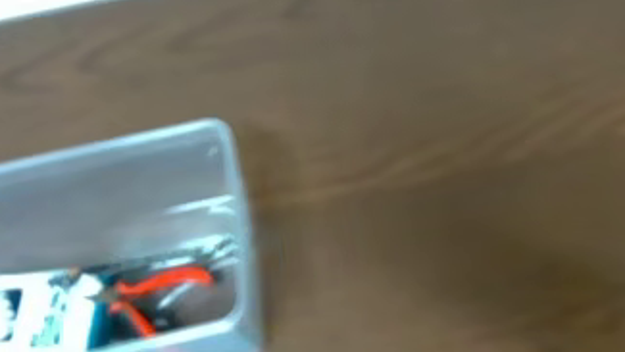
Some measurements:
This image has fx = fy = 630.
depth of point (70, 235)
Roughly is fine. 616 mm
the depth at point (252, 49)? Roughly is fine. 712 mm
Is point (500, 331) more distant from the camera than 300 mm? Yes
How far from the camera would you say point (429, 241) is? Roughly is fine. 539 mm
what depth is point (166, 216) at
Roughly is fine. 608 mm
